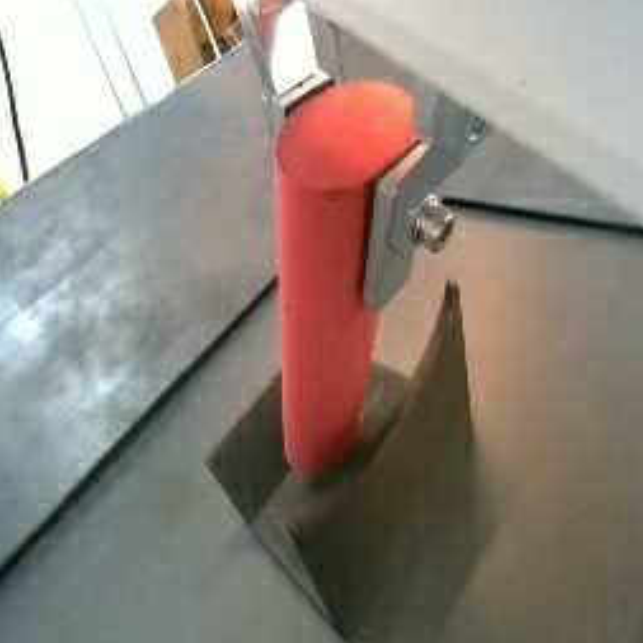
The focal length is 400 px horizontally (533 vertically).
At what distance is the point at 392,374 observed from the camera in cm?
27.5

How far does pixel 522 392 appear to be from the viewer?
0.241 meters

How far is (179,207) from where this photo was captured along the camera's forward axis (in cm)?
39.7

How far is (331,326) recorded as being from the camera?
152mm

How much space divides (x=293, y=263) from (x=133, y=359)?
26.1 centimetres

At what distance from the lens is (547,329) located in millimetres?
265

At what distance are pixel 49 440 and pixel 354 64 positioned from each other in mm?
457

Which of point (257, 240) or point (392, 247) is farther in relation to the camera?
point (257, 240)

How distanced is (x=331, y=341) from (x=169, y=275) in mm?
266

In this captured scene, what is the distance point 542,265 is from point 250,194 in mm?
282

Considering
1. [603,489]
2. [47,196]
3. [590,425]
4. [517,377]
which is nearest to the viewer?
[603,489]

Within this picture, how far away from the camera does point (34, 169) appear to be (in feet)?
1.475

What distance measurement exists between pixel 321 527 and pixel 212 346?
243 millimetres

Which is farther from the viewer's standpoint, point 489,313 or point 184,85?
point 184,85

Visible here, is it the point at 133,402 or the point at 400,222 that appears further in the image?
the point at 133,402

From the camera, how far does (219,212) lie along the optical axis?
0.409m

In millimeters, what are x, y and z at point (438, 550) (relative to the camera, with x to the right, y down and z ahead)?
(59, 87, 201)

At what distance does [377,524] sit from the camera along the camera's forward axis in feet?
0.610

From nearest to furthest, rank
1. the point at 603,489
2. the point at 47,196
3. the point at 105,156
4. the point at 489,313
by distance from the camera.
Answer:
the point at 603,489, the point at 489,313, the point at 47,196, the point at 105,156

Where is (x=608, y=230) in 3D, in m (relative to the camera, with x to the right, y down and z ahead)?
(0.219, -0.052, 0.303)

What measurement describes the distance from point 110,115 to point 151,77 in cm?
6.1

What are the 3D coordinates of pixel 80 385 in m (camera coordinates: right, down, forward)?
(-0.202, 0.040, 0.327)

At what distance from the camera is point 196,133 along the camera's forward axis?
42.8 cm
